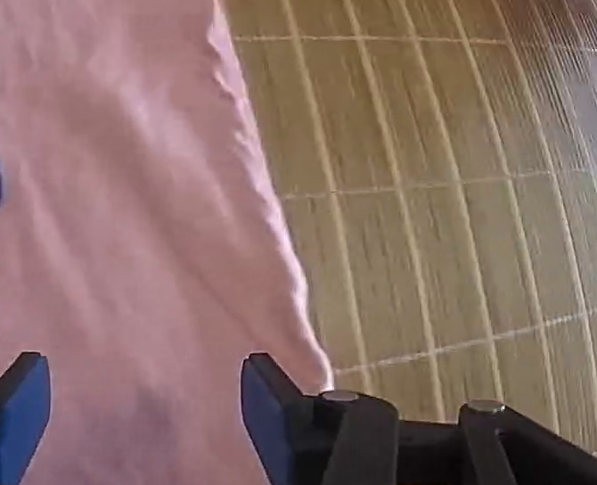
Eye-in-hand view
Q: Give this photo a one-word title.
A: Fabric
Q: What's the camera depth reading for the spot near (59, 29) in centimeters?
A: approximately 21.6 centimetres
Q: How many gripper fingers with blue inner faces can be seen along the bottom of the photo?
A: Two
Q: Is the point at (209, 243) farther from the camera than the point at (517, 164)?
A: no
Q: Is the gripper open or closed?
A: It is open
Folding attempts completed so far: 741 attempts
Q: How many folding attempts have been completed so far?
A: 741 attempts
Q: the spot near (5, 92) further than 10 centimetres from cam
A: yes
